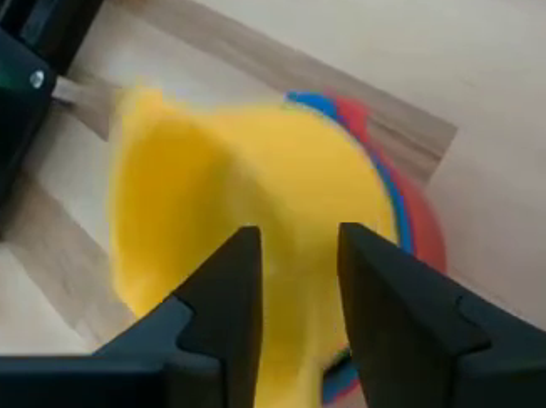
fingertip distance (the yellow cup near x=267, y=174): 2.5 cm
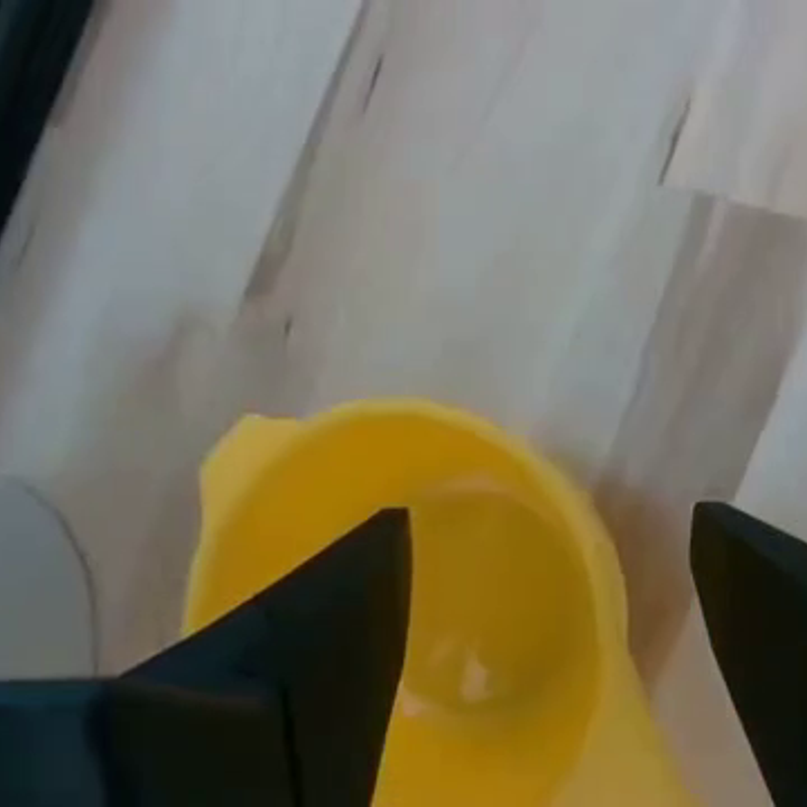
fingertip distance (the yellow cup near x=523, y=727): 6.2 cm
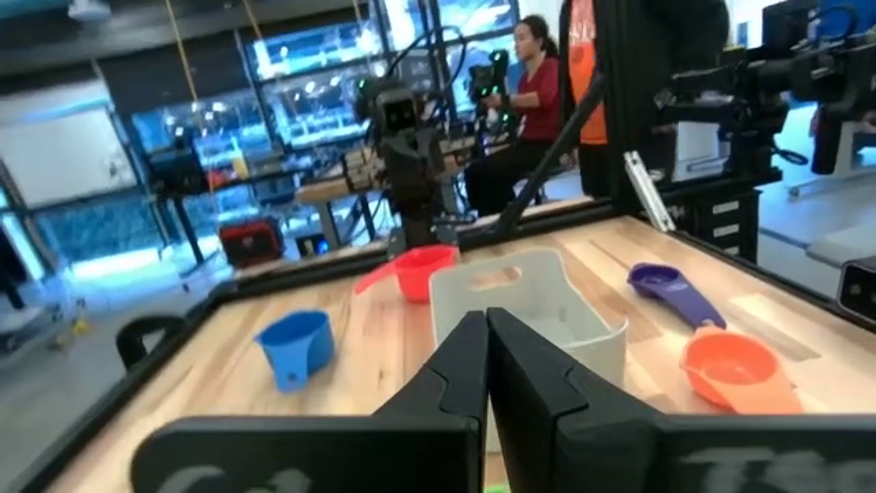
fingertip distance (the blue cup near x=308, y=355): 39.6 cm
